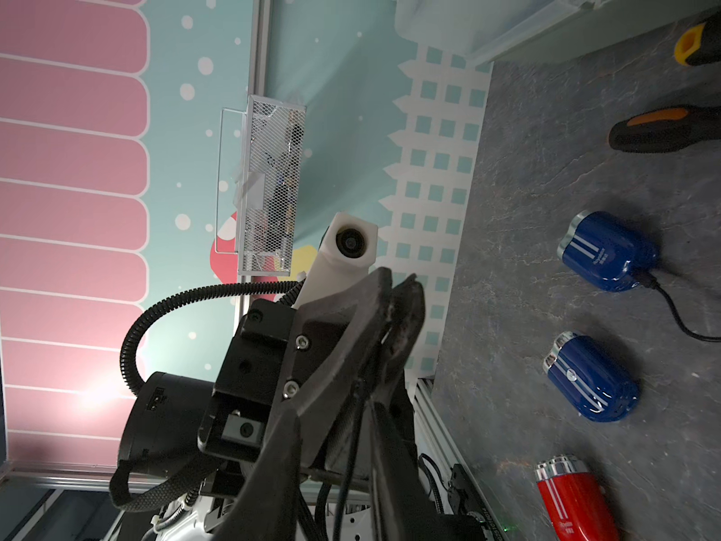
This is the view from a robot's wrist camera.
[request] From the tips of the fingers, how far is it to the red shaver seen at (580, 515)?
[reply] 31.8 cm
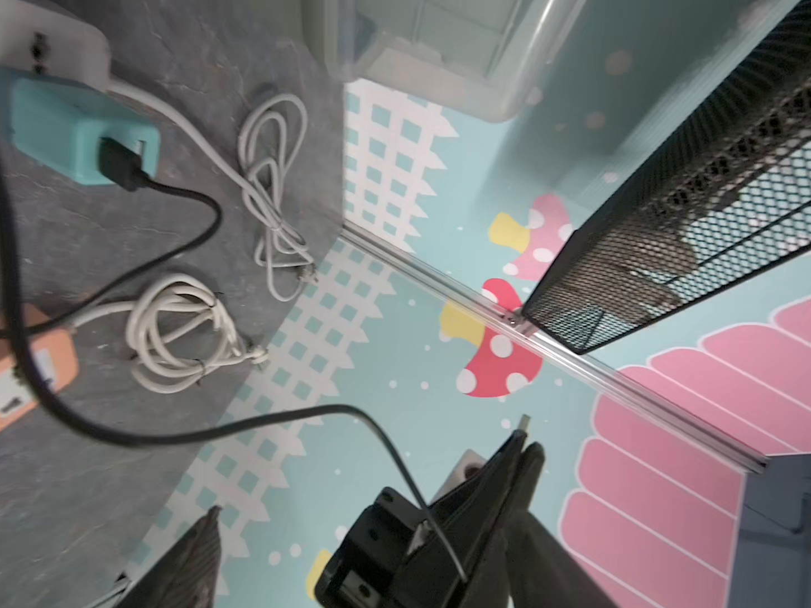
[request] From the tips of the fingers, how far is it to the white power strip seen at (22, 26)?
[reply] 21.2 cm
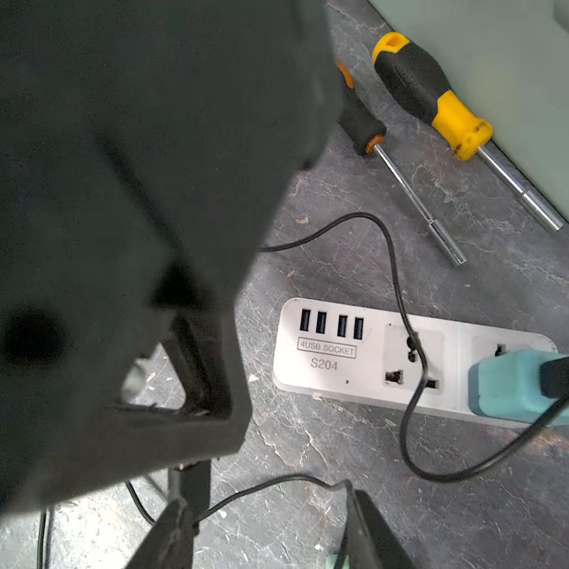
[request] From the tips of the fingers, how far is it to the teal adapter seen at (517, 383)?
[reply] 13.5 cm
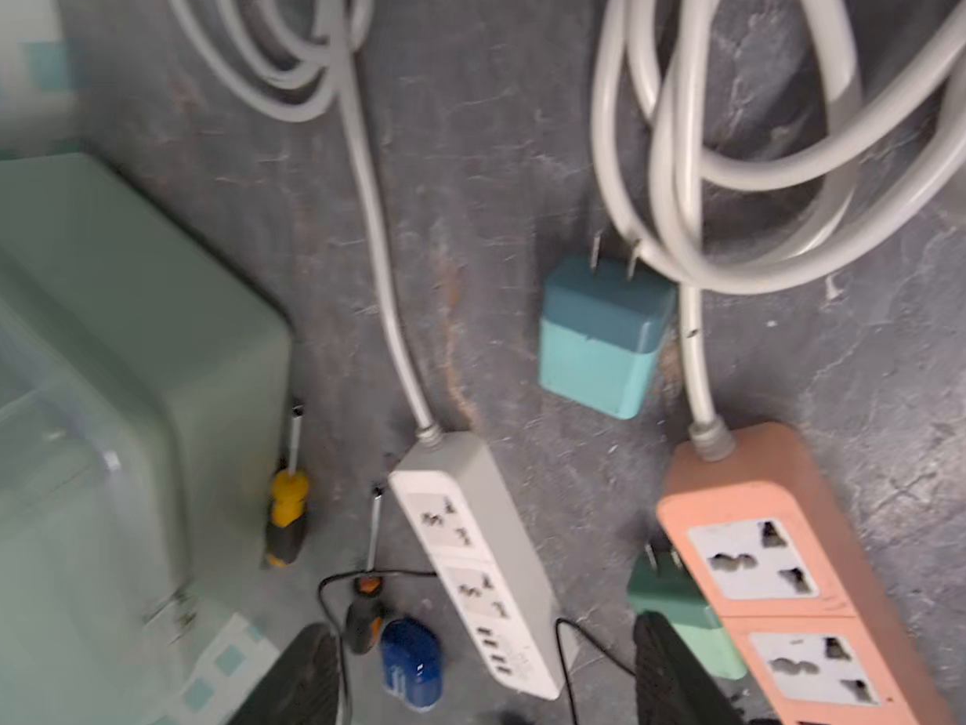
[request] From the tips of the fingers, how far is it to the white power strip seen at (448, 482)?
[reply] 17.4 cm
